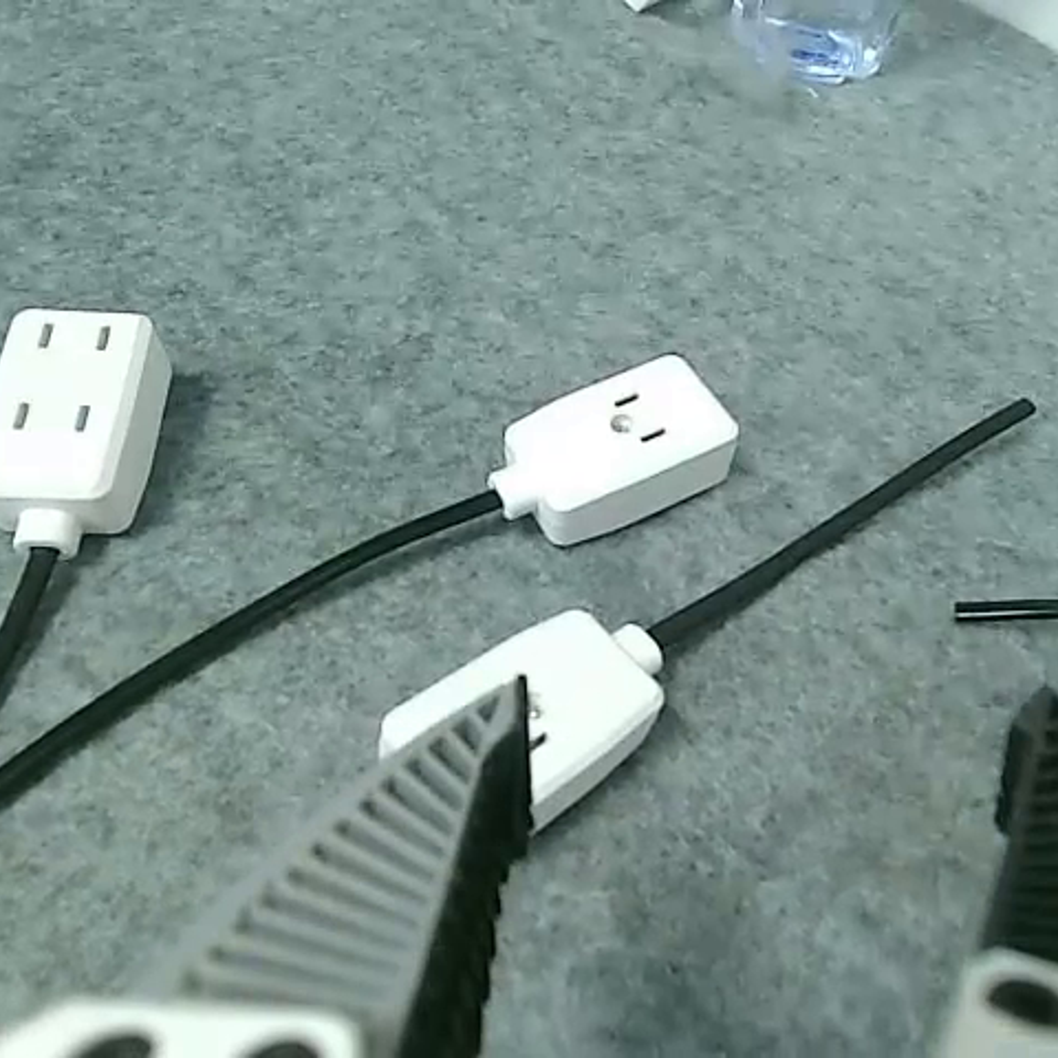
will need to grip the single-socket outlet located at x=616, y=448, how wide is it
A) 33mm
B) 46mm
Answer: A)
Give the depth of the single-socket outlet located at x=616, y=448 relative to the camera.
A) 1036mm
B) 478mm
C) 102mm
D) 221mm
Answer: D)
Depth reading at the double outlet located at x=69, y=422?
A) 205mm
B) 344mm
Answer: A)
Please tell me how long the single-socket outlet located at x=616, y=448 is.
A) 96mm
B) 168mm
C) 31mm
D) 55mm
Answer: D)
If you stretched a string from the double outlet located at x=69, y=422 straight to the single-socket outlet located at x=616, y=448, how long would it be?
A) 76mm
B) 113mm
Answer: B)
